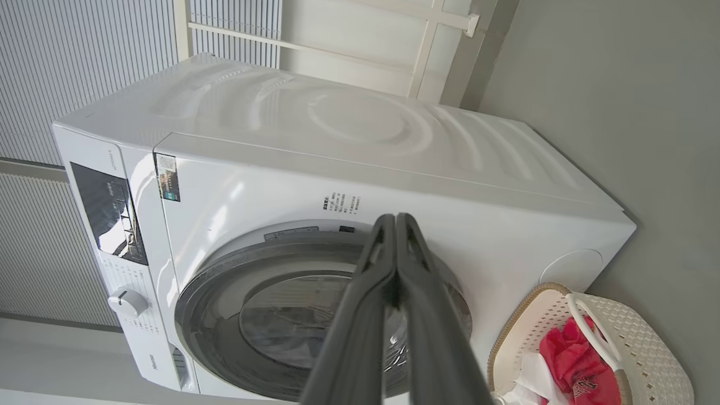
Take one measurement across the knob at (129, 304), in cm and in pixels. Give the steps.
Actual size ≈ 6.4 cm
Edge pixels: (115, 290), (140, 315)
Size in pixels = √((140 - 115)² + (315 - 290)²) = 35 px
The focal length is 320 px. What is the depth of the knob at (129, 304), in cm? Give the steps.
Distance = focal length · actual size / size in pixels = 320 · 6.4 / 35 = 58.5 cm
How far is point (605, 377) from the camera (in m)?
0.472
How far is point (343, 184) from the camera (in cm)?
46.0
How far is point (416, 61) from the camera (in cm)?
138.7
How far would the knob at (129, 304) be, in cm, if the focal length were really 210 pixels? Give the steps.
Distance = focal length · actual size / size in pixels = 210 · 6.4 / 35 = 38.4 cm
